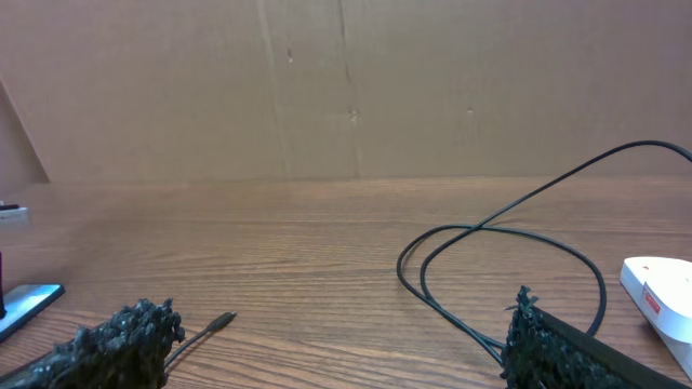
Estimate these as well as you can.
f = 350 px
> What depth does the camera see the white adapter at <647, 277> at in inches? Just the number.
12.1
> Left or right of the claw is the white adapter at <647, 277>?
right
